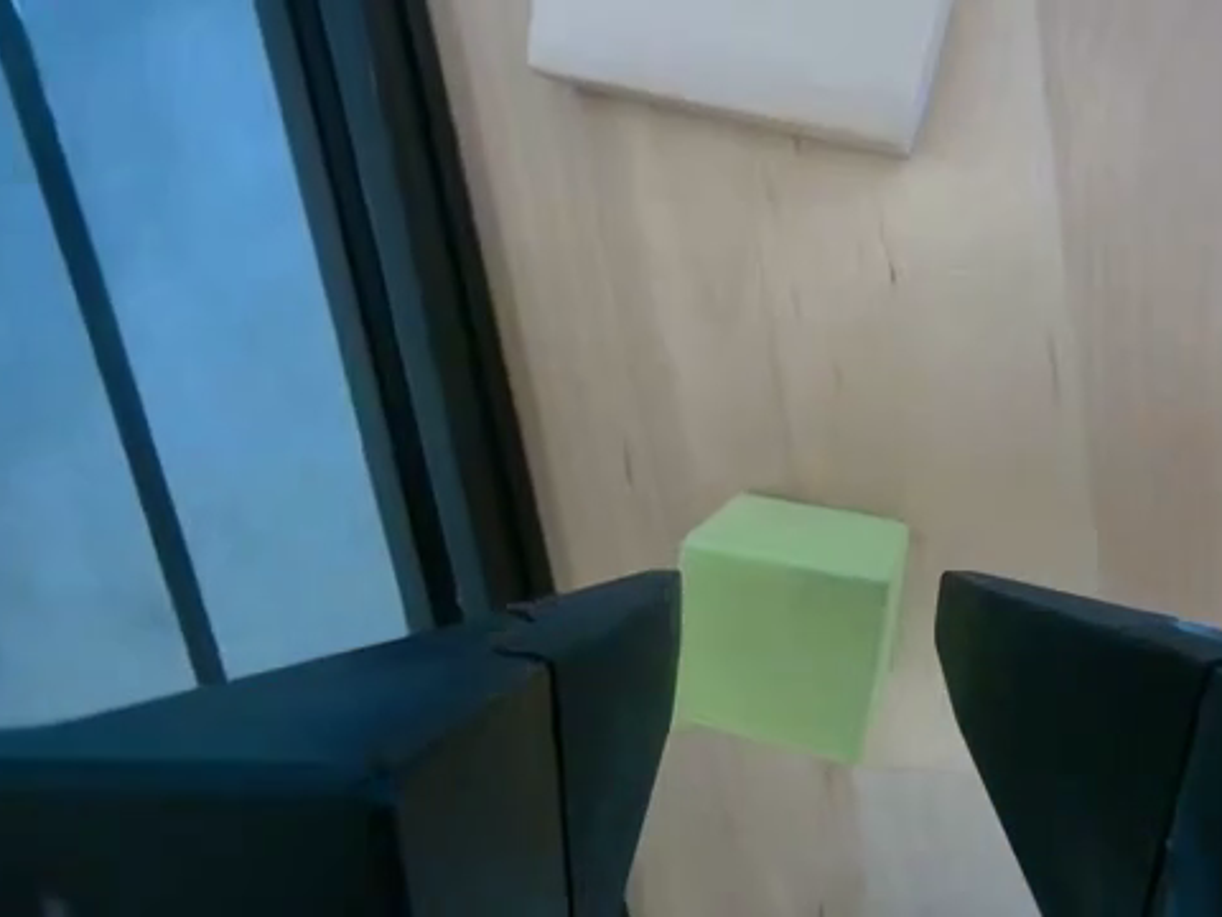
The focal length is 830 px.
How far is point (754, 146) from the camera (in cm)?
13.4
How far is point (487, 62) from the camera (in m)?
0.146
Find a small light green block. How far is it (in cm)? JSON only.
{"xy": [790, 564], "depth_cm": 11.8}
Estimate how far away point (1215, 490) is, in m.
0.122
